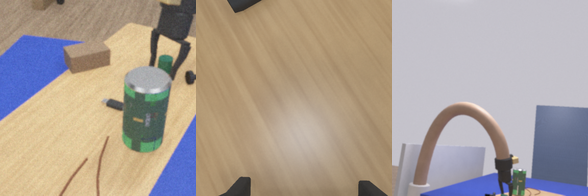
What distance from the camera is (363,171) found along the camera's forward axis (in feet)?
0.49

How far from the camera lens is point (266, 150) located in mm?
158

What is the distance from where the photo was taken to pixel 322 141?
0.16 meters

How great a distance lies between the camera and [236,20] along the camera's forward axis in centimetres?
18.4

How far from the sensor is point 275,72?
171 mm

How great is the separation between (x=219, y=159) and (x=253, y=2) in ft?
0.36

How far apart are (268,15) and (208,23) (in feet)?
0.15

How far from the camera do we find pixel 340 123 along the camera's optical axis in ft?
0.52

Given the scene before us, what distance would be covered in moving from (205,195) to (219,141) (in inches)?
1.28

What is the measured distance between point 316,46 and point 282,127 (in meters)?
0.06

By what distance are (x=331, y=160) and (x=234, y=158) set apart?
0.06 metres

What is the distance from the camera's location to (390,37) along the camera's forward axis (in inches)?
6.78

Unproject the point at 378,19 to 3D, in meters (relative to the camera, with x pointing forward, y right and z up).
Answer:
(0.176, 0.058, 0.054)

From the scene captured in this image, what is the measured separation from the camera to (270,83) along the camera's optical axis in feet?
0.56

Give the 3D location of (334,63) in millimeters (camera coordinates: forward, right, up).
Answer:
(170, 27, 23)

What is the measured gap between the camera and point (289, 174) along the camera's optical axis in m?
0.15

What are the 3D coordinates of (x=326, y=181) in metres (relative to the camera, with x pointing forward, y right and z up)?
(0.151, 0.019, -0.049)
